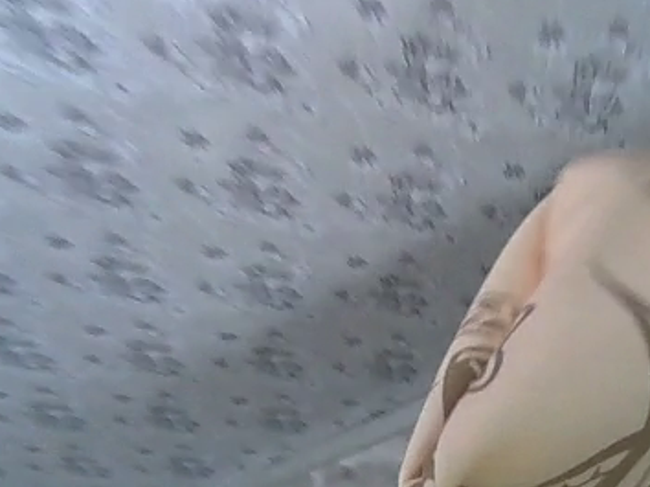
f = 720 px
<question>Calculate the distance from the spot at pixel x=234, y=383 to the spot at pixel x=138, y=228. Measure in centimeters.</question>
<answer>17.1 cm</answer>
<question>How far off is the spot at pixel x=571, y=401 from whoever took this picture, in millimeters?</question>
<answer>97 mm</answer>
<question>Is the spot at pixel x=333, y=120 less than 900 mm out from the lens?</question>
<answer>yes</answer>
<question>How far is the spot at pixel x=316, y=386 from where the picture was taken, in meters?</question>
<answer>0.559 m</answer>
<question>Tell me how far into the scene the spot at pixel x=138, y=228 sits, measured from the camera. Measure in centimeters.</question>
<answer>43.0 cm</answer>
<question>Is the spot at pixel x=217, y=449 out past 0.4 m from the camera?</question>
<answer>yes</answer>
